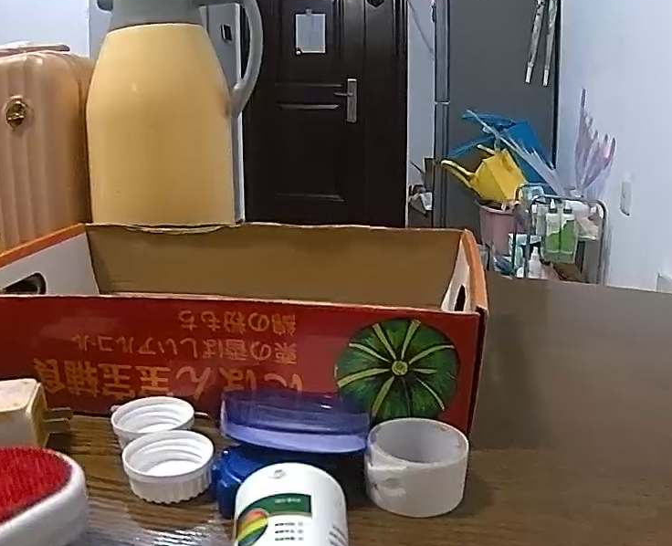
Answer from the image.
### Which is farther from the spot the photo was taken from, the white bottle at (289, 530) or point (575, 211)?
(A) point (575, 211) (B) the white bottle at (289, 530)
(A) point (575, 211)

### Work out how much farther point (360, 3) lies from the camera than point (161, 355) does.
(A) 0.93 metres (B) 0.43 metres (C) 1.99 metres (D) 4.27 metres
(D) 4.27 metres

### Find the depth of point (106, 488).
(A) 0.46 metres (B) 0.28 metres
(B) 0.28 metres

